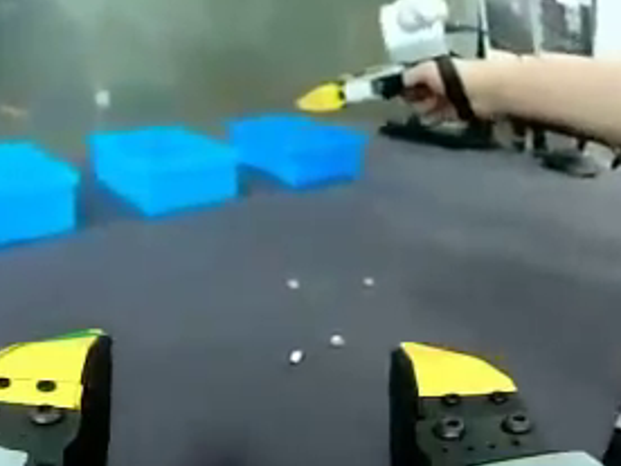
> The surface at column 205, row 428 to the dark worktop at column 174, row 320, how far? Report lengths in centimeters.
roughly 9.5 centimeters
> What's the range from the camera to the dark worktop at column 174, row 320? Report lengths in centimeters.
It's roughly 29.0 centimeters from the lens.
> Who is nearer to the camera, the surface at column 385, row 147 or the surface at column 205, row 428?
The surface at column 205, row 428.
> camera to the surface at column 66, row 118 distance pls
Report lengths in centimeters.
The camera is 61.6 centimeters from the surface at column 66, row 118.
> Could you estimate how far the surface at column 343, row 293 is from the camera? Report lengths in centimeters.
34.6 centimeters, roughly.
